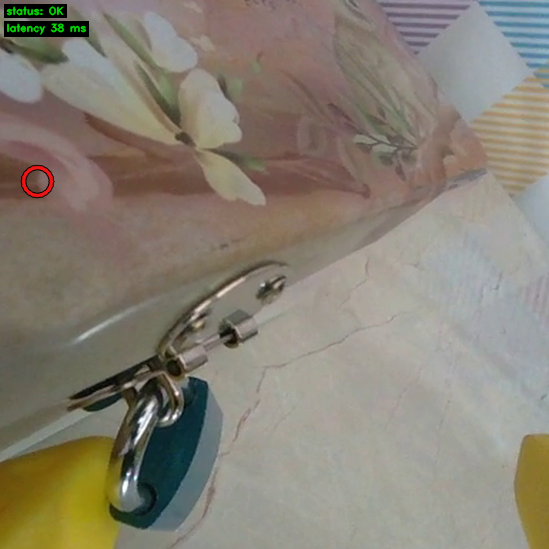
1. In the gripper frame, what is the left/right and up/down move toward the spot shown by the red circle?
Left 30 millimeters, up 53 millimeters.
